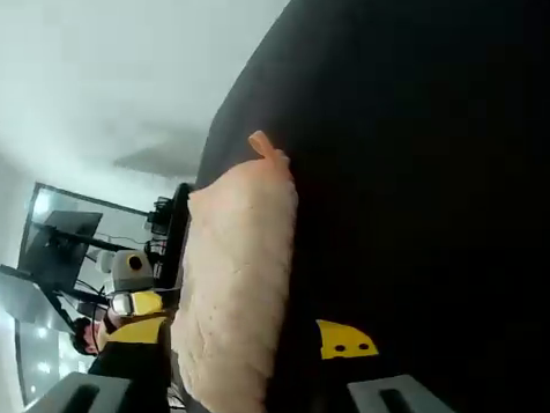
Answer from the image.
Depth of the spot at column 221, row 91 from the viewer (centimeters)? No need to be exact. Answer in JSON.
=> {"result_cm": 59}
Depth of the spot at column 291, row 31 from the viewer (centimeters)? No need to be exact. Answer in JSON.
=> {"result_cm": 27}
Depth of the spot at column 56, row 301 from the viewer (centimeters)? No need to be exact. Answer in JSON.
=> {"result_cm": 47}
